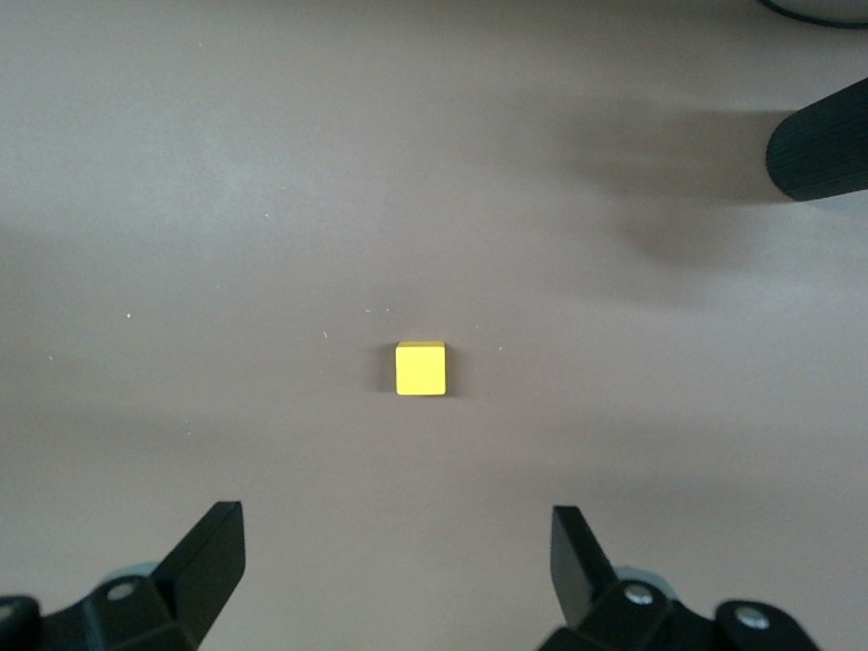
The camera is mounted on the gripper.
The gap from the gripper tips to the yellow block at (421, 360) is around 37.2 cm.
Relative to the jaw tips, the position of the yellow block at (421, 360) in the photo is higher.
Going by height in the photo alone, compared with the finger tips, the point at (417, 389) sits higher.
